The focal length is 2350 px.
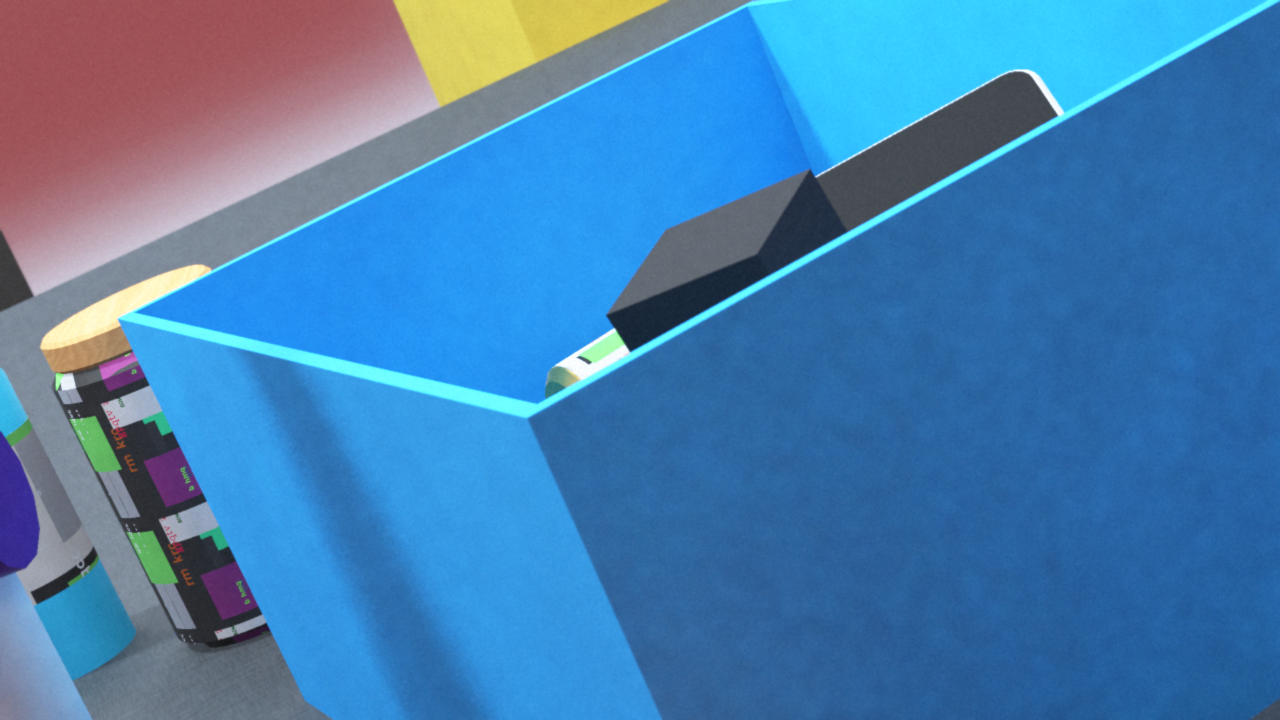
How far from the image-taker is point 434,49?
304.4cm

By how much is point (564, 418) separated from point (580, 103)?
44.2 cm

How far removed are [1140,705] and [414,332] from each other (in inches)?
15.96

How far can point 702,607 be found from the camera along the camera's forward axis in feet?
1.808

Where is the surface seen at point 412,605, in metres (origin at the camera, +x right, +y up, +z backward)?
(-0.068, -0.074, -0.704)

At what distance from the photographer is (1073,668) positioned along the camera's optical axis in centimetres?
59.9

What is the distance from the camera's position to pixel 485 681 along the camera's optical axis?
673 mm

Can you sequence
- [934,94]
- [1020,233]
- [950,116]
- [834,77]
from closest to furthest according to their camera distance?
[1020,233] → [950,116] → [934,94] → [834,77]

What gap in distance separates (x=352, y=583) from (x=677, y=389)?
24.7 cm

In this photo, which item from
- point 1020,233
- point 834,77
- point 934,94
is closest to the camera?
point 1020,233

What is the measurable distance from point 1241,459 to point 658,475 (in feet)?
0.560

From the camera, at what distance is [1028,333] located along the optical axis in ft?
1.921

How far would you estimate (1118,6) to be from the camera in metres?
0.772

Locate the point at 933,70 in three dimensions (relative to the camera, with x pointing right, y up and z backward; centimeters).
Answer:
(11.1, 10.9, -88.7)

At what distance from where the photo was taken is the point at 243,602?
1.021 metres

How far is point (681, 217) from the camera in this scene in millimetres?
982

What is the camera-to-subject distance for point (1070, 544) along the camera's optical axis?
0.596m

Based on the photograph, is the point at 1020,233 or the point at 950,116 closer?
the point at 1020,233

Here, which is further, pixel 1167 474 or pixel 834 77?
pixel 834 77

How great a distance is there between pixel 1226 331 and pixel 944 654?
0.380 feet

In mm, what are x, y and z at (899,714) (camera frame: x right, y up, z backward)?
(64, -87, -577)

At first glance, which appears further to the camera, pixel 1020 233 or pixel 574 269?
pixel 574 269

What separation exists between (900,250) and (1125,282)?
68mm
